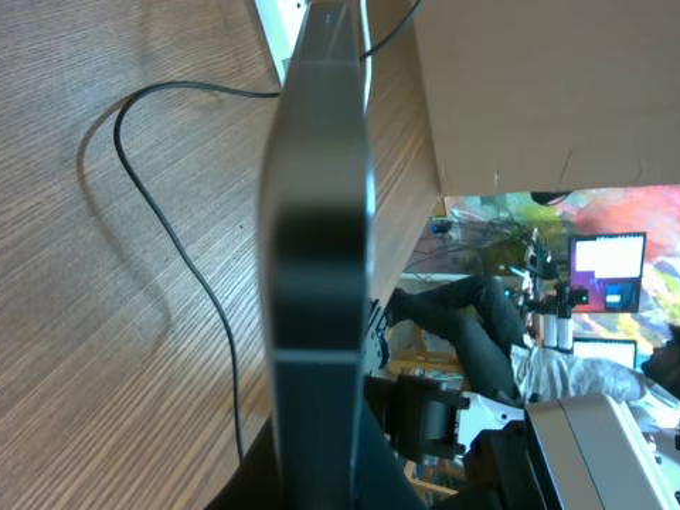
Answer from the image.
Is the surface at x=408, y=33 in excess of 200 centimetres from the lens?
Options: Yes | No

No

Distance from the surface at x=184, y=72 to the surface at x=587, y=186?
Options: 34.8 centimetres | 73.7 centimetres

73.7 centimetres

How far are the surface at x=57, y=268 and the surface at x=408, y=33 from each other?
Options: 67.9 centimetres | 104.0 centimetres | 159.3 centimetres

67.9 centimetres

